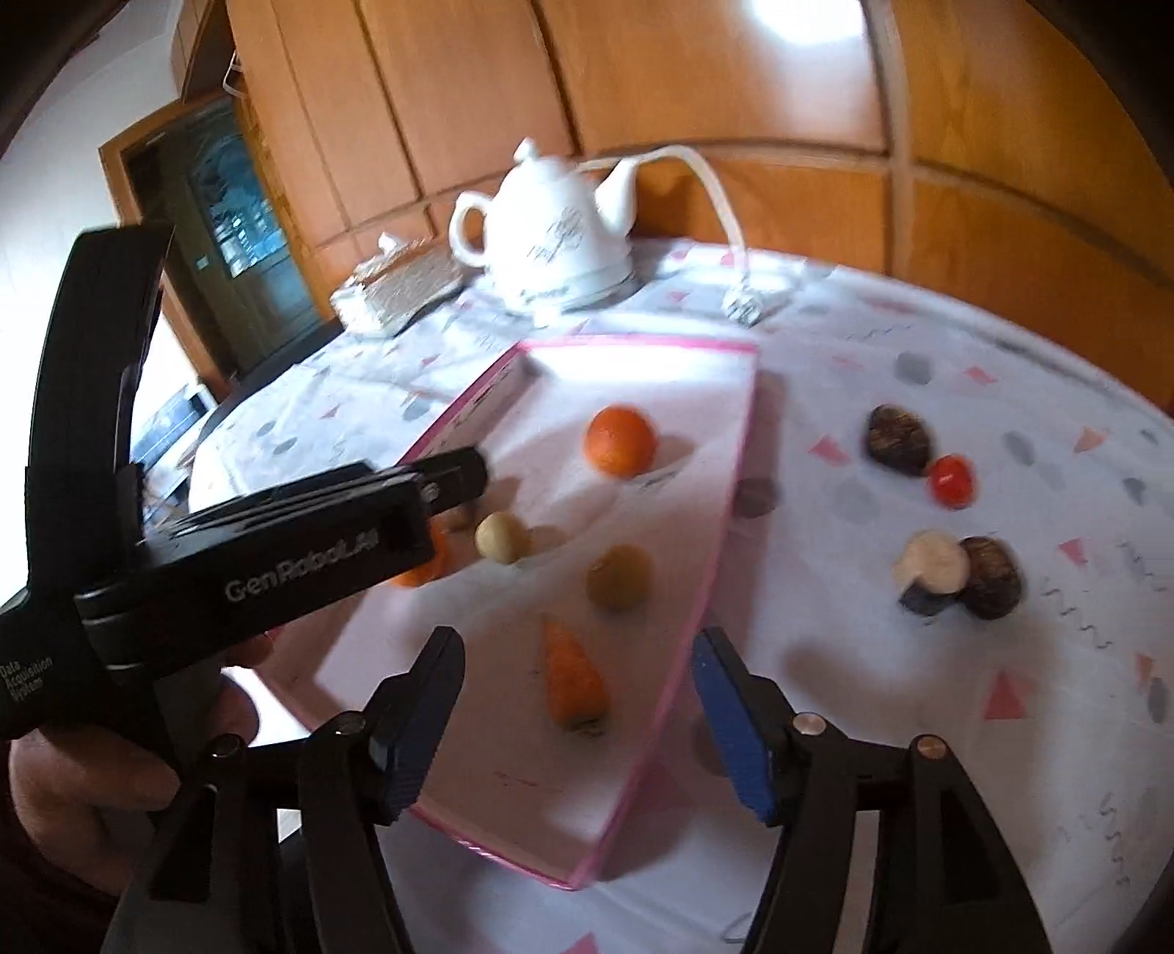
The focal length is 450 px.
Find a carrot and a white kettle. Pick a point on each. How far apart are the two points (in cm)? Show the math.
Carrot: at (577, 697), depth ≈ 14.6 cm
White kettle: at (556, 230), depth ≈ 36.4 cm
Difference in the image plane ≈ 32.9 cm
Depth difference = 36.4 − 14.6 = 21.8 cm
Distance = √(difference in the image plane² + depth difference²) = √(32.9² + 21.8²) = 39.5 cm
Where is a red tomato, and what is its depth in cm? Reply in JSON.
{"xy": [952, 475], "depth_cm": 17.4}
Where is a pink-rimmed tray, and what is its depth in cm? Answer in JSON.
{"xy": [536, 796], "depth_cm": 13.9}
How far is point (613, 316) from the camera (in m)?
0.36
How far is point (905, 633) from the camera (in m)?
0.15
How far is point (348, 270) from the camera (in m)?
1.00
